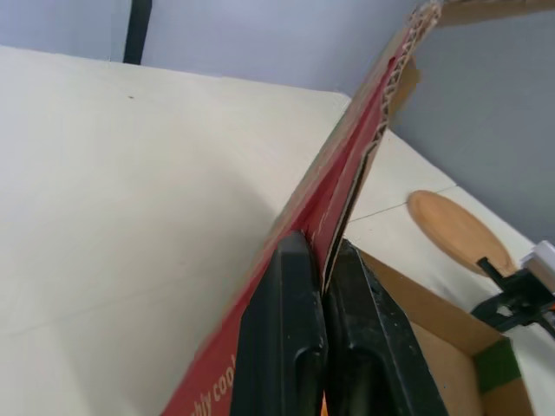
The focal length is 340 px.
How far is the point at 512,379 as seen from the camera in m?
0.315

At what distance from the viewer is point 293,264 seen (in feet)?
0.232

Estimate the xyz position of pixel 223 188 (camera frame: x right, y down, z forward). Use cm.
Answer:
(-6.5, -2.5, 40.7)

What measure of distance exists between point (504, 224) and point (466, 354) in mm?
502

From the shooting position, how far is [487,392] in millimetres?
327

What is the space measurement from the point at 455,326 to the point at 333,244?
349 mm

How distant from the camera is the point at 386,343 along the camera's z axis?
0.194 feet

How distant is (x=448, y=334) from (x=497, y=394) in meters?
0.064

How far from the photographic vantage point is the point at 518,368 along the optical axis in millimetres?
316

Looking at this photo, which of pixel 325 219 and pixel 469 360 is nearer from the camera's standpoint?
pixel 325 219

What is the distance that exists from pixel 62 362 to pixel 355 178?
0.234 meters

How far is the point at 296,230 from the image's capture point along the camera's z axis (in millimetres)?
96

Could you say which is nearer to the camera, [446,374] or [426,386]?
[426,386]

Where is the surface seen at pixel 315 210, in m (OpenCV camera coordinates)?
(0.010, 0.000, 0.094)

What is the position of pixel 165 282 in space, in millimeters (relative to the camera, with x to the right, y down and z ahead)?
(-94, 61, 284)

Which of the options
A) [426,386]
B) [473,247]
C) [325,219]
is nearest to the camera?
[426,386]

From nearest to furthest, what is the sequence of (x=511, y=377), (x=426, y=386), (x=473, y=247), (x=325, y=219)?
(x=426, y=386)
(x=325, y=219)
(x=511, y=377)
(x=473, y=247)

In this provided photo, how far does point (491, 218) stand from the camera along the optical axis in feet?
2.428

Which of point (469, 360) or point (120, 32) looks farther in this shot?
point (120, 32)

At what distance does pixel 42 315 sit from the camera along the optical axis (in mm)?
231

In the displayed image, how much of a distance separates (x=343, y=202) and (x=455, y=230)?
0.578 metres

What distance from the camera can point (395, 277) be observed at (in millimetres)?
335

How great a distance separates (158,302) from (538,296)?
0.371m
